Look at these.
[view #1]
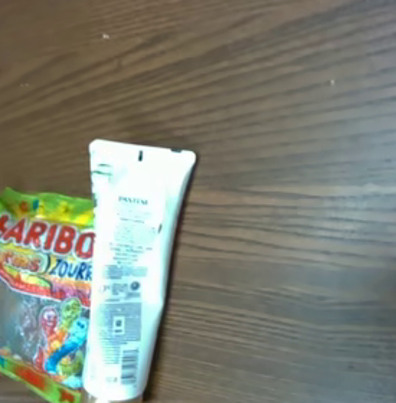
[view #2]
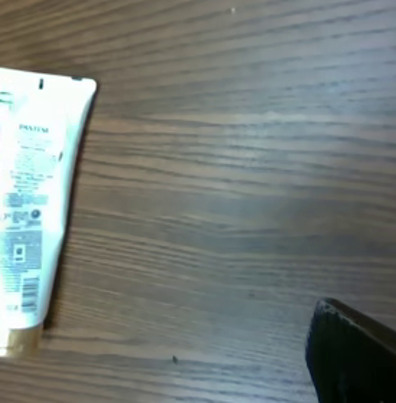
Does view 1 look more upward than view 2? Yes.
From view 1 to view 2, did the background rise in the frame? Yes.
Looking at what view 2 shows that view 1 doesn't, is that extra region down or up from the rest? Down.
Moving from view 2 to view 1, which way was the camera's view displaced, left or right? Left.
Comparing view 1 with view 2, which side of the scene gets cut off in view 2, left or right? Left.
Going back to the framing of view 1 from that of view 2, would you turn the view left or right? Left.
